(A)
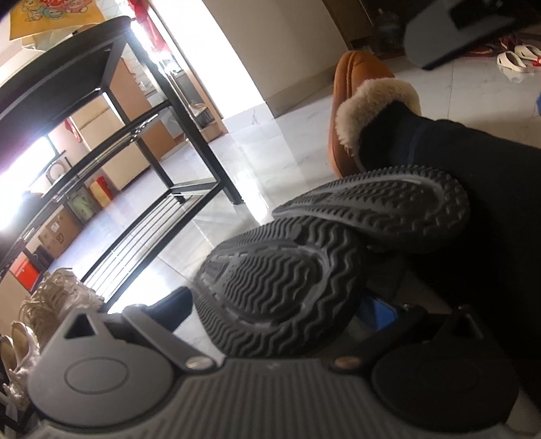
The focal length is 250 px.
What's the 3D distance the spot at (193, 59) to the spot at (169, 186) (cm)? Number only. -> 83.8
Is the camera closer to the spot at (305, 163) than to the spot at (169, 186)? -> Yep.
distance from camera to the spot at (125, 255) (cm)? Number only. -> 62.6
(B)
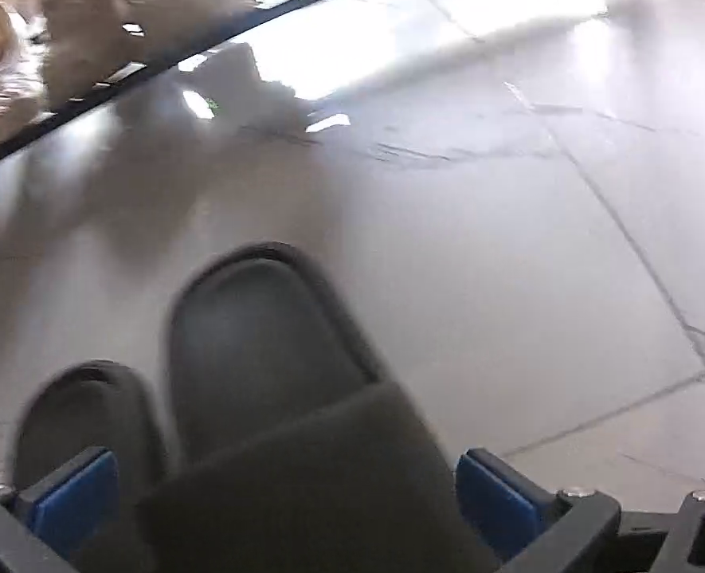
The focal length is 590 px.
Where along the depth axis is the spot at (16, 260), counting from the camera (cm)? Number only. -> 42.5
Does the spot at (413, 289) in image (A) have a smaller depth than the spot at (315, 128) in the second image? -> Yep.
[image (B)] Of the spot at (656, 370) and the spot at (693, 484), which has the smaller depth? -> spot at (693, 484)
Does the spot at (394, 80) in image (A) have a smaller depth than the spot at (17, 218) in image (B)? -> Yep.
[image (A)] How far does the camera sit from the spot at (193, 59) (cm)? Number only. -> 103.5
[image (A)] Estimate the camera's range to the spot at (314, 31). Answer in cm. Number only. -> 118.8
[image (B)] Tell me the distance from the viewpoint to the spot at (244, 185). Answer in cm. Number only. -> 38.6
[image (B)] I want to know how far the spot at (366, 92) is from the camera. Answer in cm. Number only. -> 41.2
